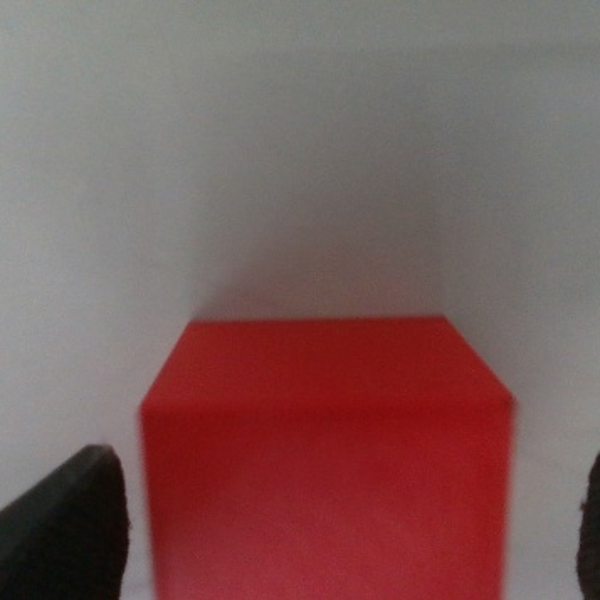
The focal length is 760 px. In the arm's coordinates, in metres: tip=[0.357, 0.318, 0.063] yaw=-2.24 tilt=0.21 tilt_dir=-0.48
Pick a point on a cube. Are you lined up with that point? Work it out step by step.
Cube: at (352, 476)
Spot straight below the gripper: (353, 503)
Offset right in the picture ≈ -0.001 m
Offset up in the picture ≈ 0.007 m
Picture right, in the arm's axes = (cos(yaw), sin(yaw)) = (cos(-2.24), sin(-2.24)) = (-0.620, -0.784)
Picture up, in the arm's axes = (-sin(yaw), cos(yaw)) = (0.784, -0.620)
Move = offset right · picture right + offset up · picture up = -0.001 · (-0.620, -0.784) + 0.007 · (0.784, -0.620) = (0.006, -0.004) m
Goal = tip + move = (0.357, 0.318) + (0.006, -0.004) = (0.363, 0.314) m
Length of the move = √(0.006² + (-0.004)²) = 0.007 m
Lined up (within 0.02 m)? 0.007 < 0.02, so yes
